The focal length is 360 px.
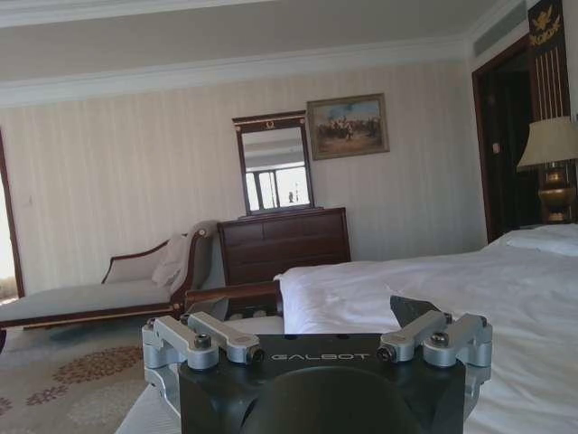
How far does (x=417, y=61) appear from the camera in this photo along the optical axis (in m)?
3.702

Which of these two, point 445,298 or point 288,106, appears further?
point 288,106

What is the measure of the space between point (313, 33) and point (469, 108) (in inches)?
71.49

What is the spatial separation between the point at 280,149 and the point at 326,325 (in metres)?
2.870

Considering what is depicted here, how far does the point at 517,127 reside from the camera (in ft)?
11.759

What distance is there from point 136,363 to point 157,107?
2454 mm

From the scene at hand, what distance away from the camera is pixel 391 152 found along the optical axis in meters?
3.719

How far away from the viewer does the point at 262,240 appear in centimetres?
319.3

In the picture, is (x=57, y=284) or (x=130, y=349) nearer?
(x=130, y=349)

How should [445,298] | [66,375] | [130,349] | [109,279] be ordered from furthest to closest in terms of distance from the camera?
1. [109,279]
2. [130,349]
3. [66,375]
4. [445,298]

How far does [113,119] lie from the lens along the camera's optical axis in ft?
11.760

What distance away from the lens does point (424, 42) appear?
3.685 metres

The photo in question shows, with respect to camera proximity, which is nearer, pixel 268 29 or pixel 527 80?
pixel 268 29

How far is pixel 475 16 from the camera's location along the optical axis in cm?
333.4

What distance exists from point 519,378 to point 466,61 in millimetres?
3982

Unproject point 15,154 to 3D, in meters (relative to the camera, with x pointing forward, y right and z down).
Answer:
(3.551, -2.761, -0.668)

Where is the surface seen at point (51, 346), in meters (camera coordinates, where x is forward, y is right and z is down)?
(2.953, -1.996, 1.052)

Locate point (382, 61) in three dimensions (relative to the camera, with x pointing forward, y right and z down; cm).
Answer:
(368.4, 94.9, -164.5)

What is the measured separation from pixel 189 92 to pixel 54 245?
6.775 feet

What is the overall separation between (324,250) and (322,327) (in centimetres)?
229.3

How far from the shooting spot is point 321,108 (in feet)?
12.008

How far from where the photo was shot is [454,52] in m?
3.714

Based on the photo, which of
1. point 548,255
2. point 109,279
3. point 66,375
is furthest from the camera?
point 109,279
